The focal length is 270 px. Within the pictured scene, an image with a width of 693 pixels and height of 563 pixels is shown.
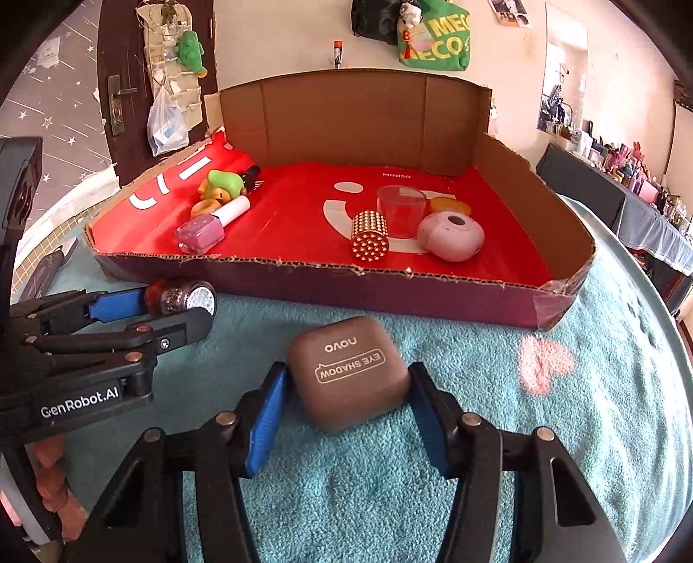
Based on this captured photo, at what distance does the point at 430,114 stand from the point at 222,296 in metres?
0.304

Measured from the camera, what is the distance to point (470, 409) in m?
0.109

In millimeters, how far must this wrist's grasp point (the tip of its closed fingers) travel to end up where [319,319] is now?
37

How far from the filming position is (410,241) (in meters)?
0.197

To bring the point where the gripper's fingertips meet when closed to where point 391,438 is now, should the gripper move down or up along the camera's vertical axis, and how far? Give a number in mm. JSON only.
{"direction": "down", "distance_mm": 23}

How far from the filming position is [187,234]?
18.2cm

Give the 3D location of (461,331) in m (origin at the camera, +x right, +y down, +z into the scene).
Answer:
(0.065, 0.017, 0.142)

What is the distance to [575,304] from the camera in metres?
0.154

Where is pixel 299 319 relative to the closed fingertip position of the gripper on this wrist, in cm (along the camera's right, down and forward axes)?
(-2.8, -2.6, 2.0)

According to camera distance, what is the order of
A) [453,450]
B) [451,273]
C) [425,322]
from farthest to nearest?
[451,273], [425,322], [453,450]

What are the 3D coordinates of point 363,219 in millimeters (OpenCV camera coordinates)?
(11, -56, 176)

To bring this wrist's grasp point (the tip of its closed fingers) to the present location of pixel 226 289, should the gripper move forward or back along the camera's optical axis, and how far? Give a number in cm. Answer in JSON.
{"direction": "forward", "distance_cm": 2.4}

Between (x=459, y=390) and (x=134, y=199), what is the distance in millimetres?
309

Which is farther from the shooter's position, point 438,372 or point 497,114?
point 497,114

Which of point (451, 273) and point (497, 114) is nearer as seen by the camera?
point (451, 273)

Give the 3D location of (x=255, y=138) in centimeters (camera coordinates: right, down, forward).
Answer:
(-13.0, -22.9, 30.8)

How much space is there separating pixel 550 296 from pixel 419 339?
0.075 meters

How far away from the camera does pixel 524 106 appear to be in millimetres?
851

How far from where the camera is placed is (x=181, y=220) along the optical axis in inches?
8.70

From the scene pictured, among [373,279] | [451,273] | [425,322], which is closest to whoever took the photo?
[373,279]

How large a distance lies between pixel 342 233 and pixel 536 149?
1.521m

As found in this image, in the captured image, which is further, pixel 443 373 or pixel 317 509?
pixel 443 373

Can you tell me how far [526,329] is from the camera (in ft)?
0.462

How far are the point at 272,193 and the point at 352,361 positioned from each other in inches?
8.76

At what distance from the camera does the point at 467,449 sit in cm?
6.3

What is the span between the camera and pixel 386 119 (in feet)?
0.889

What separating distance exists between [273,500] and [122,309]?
0.496 feet
